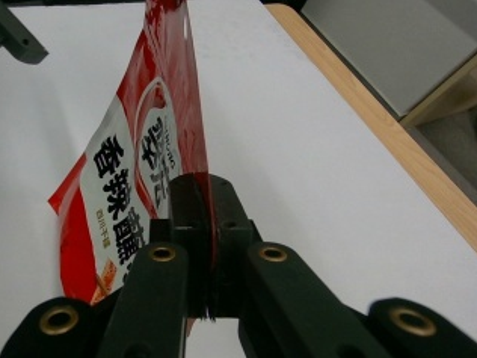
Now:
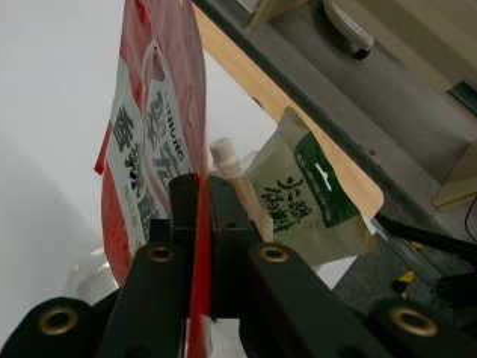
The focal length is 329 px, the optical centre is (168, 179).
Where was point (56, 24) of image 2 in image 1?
[250, 153]
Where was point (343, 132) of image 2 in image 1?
out of view
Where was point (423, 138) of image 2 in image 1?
out of view
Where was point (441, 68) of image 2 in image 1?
out of view
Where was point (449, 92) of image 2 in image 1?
out of view
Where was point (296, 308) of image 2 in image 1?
on the gripper
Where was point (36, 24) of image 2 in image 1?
[227, 150]
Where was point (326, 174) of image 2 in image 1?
out of view
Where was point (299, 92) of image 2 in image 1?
hidden
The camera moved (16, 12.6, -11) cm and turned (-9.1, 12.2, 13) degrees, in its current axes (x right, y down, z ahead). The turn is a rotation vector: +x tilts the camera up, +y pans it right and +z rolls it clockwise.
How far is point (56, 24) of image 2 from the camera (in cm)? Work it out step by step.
Match in image 1: (250, 153)
Lens distortion: small
Without the rotation = (250, 153) rotated by (9.1, -12.2, -13) degrees = (166, 91)
Parallax in x = 166 - 56 = 110 px
Pixels from centre = 166 - 168 = -2 px
Depth = (focal length · move right - pixels from centre · move ahead) / parallax = (329 · 16 - (-2) · (-11)) / 110 = (5264 - 22) / 110 = 5242 / 110 = 47.7 cm
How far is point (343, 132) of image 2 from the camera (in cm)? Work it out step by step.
Match in image 1: out of view, so can't triangulate
Depth ≈ 143.4 cm
